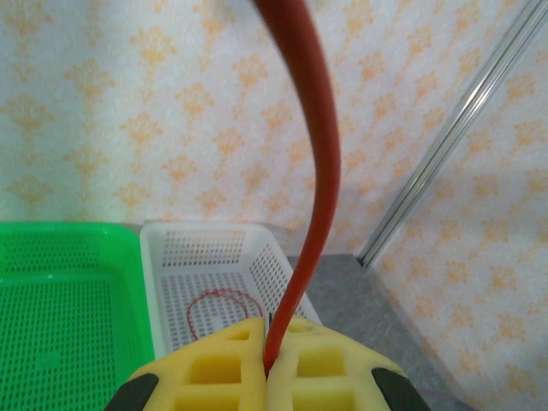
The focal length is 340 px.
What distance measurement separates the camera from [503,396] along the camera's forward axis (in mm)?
649

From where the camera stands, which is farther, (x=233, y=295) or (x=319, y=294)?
(x=319, y=294)

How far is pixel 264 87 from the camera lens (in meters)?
0.54

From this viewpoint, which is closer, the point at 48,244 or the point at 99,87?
the point at 99,87

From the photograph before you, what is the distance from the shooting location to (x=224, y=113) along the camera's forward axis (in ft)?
1.78

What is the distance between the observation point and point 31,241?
0.53 meters

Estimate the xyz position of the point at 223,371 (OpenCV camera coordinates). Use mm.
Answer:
(-10, 36, 73)

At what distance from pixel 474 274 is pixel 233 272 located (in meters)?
0.51

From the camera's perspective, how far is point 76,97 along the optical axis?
1.471 ft

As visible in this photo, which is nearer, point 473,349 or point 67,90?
point 67,90

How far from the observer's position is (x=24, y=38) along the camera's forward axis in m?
0.39

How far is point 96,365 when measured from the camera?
0.48 m

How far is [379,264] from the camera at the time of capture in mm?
935

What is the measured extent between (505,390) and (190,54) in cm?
82.3

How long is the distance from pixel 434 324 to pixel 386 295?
14.0cm

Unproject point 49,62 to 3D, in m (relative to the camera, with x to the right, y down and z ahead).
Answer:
(-0.273, -0.178, 0.413)

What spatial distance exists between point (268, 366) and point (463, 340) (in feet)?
2.69
